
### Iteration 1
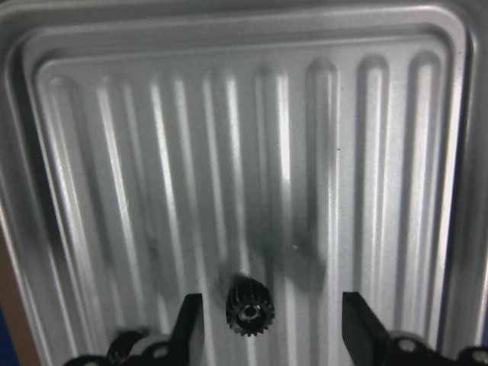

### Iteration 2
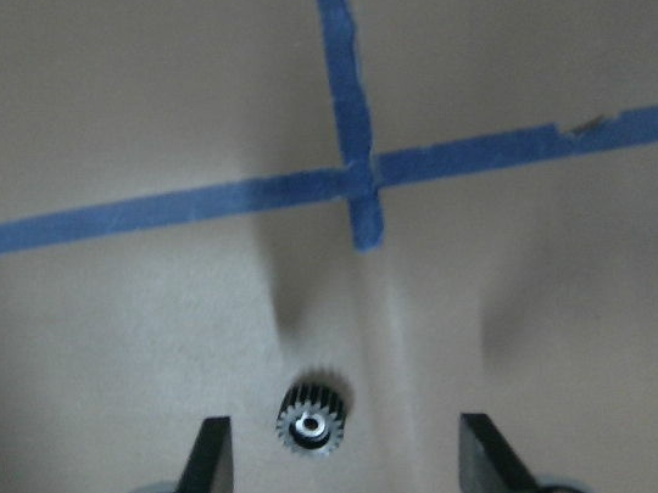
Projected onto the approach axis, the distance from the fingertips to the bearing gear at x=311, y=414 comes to 23 millimetres.
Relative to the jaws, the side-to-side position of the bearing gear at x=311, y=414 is 9 millimetres left.
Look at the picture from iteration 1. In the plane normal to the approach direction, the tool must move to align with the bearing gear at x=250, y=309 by 10 millimetres left and 2 millimetres up.
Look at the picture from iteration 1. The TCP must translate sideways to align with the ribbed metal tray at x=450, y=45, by 67 millimetres right.
